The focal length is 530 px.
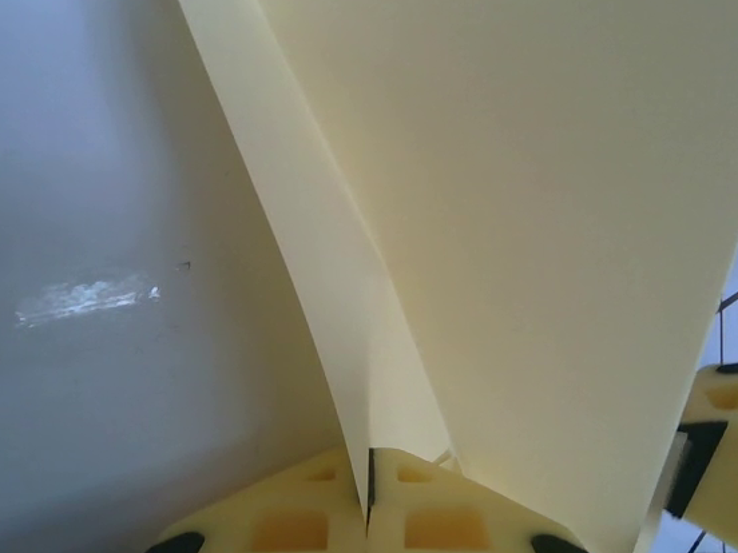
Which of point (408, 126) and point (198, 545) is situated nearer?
point (198, 545)

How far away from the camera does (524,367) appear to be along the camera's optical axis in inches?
4.15

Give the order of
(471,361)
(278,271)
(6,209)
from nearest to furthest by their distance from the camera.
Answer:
(6,209), (278,271), (471,361)

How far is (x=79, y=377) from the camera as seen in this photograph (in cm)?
6.6

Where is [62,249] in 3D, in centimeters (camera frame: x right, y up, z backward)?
(-3.8, 0.3, -6.4)

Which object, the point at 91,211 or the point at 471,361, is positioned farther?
the point at 471,361

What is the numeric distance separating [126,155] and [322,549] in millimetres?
57

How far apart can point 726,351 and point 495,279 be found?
0.22 m

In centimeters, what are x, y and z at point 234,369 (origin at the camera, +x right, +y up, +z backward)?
(-2.1, -1.4, -8.1)

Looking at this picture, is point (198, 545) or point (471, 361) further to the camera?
point (471, 361)

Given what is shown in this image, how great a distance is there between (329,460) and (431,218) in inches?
1.79

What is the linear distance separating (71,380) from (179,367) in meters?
0.01

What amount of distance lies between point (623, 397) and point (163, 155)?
0.10 meters

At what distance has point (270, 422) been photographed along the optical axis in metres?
0.09

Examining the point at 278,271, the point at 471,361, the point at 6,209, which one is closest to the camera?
the point at 6,209

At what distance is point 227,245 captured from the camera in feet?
0.26

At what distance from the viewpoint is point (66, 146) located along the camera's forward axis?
0.06 metres

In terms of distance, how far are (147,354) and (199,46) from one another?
0.145ft

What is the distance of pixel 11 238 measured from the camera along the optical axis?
61 mm

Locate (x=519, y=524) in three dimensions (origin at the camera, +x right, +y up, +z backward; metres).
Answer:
(0.019, -0.031, -0.066)

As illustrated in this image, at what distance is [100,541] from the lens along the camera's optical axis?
6.8cm

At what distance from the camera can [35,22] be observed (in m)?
0.06

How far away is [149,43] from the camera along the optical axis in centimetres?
7.1
